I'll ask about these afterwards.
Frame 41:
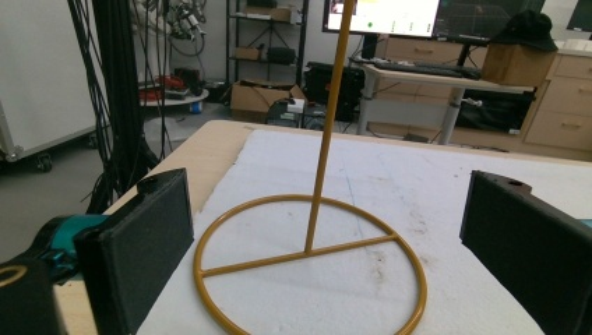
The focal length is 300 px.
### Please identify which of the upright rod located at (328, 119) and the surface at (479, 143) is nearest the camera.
upright rod located at (328, 119)

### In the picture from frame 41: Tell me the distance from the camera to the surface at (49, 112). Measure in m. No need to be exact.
1.8

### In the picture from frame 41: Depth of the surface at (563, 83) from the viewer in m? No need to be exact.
2.5

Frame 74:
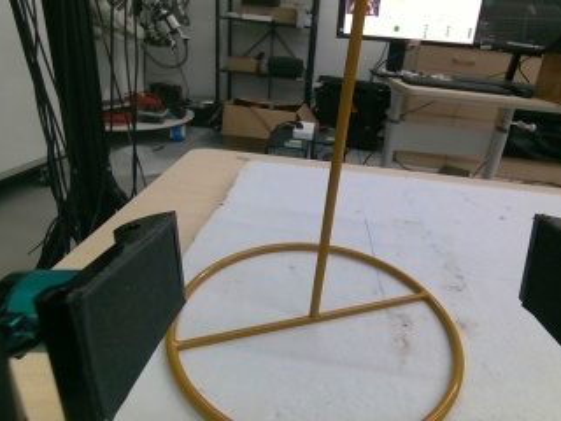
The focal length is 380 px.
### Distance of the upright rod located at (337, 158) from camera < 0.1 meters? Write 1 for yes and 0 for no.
0

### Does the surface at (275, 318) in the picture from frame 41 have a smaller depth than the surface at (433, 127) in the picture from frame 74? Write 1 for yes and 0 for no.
1

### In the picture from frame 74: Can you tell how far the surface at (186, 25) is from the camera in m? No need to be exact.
3.0

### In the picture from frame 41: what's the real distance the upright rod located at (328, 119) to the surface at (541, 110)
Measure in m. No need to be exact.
3.2

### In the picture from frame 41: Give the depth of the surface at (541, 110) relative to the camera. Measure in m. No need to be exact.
2.6

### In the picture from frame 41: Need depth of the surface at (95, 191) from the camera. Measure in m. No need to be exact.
1.1

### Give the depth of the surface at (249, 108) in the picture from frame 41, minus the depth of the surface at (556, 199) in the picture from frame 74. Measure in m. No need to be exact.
2.3

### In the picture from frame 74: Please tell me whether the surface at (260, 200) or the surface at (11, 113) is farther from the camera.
surface at (11, 113)

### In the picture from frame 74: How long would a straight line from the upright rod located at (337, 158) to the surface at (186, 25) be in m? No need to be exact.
3.3

